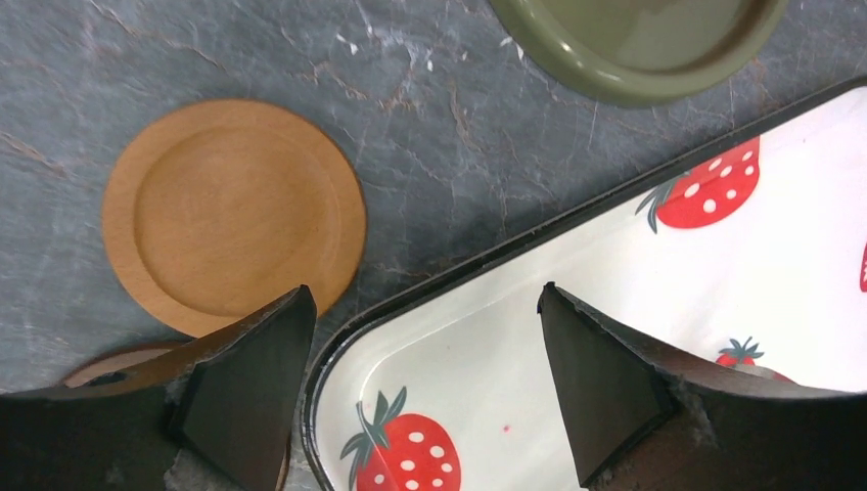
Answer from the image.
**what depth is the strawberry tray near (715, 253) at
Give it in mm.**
225 mm

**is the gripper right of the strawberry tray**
nope

